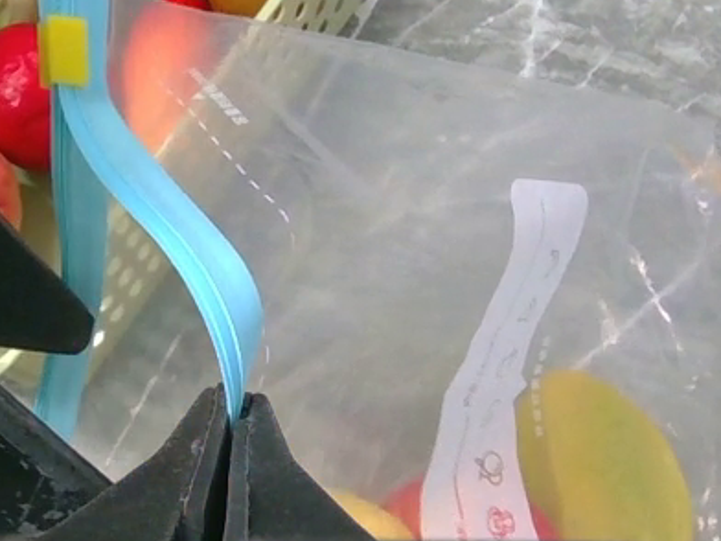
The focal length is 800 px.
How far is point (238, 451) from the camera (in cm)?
10.9
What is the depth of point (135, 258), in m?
0.364
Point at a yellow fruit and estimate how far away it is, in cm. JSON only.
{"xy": [578, 403], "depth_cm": 33.0}
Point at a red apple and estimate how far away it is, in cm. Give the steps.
Position in the image: (8, 98)
Opposite edges: (9, 26), (9, 159)
Size in pixels = 159 - 26 = 133 px
Physical size ≈ 6.4 cm
Depth = focal length * physical size / size in pixels = 800 * 6.4 / 133 = 38.5 cm
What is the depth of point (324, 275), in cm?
38.6
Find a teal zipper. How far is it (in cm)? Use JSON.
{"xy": [105, 168], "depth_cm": 15.7}
